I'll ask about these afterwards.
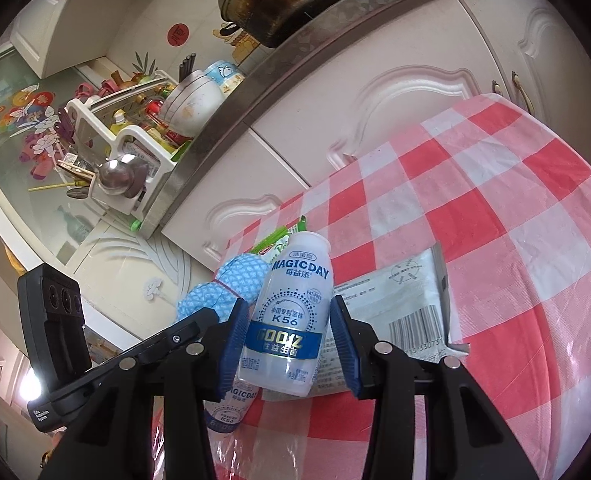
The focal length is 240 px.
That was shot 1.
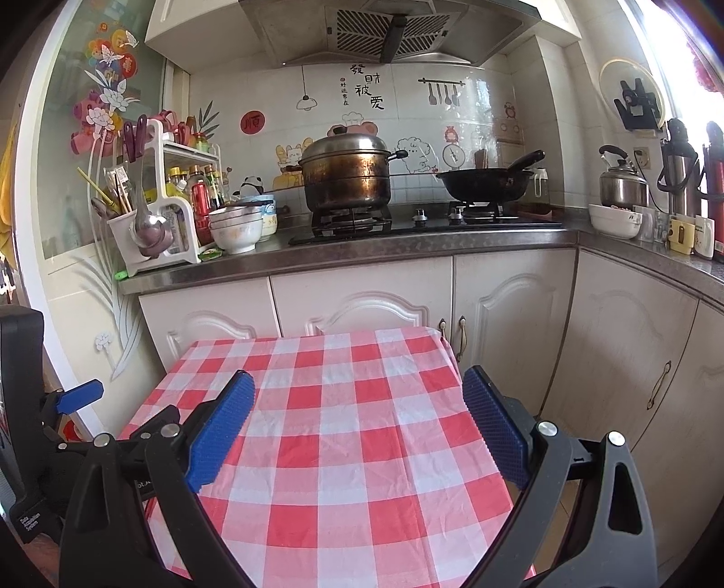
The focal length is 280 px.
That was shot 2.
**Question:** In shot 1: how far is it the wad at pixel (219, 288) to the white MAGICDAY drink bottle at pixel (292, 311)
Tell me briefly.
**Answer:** About 9.4 cm.

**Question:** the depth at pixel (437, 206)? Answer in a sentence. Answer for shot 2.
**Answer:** It's 104.5 cm away.

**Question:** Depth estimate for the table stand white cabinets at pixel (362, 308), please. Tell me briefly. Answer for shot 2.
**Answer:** 62.3 cm, roughly.

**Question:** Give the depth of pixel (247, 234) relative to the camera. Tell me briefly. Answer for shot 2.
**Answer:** Somewhere near 57.5 cm.

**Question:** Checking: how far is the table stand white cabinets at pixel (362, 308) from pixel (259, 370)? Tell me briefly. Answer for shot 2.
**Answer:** 26.4 cm

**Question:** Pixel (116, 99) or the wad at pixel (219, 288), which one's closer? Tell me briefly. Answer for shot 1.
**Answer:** Closer: the wad at pixel (219, 288)

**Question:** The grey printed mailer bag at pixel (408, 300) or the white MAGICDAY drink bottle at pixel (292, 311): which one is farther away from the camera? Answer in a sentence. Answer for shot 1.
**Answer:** I think the grey printed mailer bag.

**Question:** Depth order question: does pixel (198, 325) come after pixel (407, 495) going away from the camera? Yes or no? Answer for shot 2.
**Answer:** Yes

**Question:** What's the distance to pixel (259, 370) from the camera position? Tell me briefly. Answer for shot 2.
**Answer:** Close to 50.4 cm.

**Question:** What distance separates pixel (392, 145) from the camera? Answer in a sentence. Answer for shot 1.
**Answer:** It's 29.0 cm away.

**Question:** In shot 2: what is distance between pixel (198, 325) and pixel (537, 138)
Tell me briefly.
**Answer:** Around 140.3 cm.

